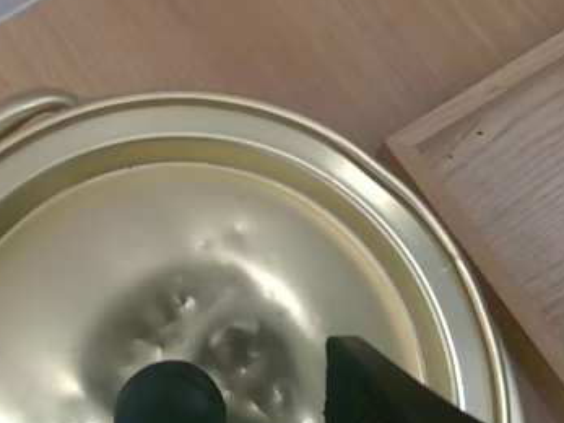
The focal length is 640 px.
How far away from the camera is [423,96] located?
273mm

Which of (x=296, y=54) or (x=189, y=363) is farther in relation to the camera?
(x=296, y=54)

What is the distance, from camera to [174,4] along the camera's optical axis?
0.284m

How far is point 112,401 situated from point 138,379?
1.2 cm

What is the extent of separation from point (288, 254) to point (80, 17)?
0.559 feet

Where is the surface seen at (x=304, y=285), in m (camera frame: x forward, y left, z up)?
(0.179, -0.006, -0.021)

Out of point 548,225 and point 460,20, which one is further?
point 460,20

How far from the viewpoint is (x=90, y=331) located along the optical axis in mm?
172

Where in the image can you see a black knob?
(169, 422)

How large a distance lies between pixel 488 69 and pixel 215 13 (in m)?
0.121

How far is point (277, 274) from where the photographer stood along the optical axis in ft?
0.590

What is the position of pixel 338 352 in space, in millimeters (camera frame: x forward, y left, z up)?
(113, -10, -25)

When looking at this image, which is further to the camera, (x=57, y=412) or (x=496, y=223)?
(x=496, y=223)

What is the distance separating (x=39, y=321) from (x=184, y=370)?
45 millimetres

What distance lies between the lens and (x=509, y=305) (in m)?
0.226

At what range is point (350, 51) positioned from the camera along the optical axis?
278 mm

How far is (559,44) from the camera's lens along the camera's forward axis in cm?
25.3

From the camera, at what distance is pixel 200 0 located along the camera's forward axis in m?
0.284
